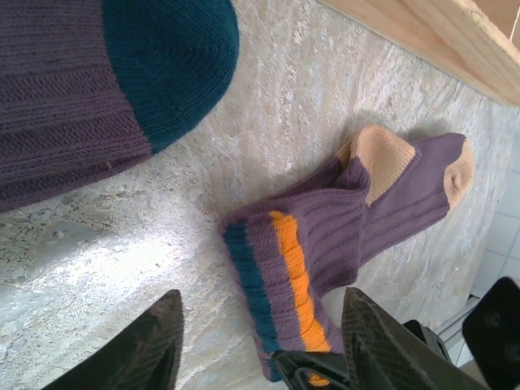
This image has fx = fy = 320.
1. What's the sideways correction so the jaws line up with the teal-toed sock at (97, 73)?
Left: 1.8 in
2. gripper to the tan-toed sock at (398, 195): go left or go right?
Right
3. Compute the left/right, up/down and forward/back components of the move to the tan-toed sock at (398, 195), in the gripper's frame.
Right: 3.9 in, down: 1.3 in, forward: 5.3 in
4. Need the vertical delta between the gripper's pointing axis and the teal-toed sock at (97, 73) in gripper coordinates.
Up: 2.5 in
